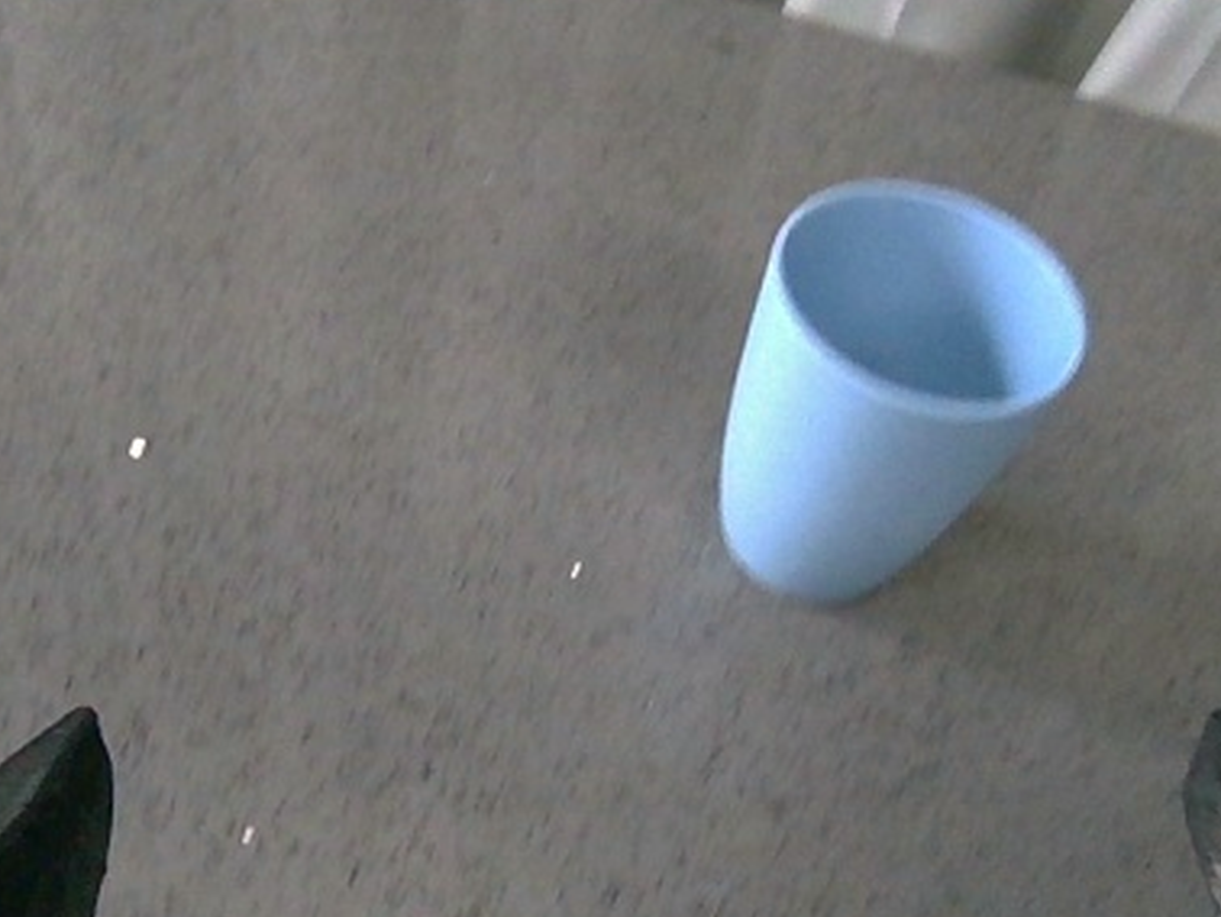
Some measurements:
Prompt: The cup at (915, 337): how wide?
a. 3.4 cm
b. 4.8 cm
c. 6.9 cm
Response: c

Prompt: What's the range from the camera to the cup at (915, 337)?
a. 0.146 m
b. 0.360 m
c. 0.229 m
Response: b

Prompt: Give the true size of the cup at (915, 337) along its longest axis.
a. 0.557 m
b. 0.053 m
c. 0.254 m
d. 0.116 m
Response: d

